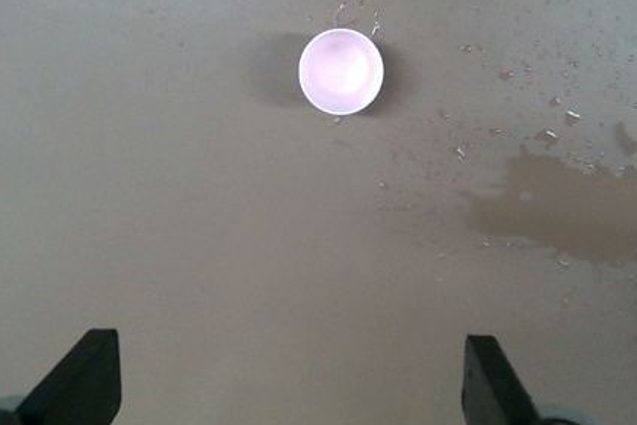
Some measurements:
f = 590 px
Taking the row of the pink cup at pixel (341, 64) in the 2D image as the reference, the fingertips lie below it.
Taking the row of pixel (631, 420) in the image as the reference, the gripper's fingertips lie above it.
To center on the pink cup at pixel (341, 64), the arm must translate right.
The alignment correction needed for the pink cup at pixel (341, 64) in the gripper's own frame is 0.8 in right and 4.1 in up.
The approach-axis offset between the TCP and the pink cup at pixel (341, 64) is 15.4 in.
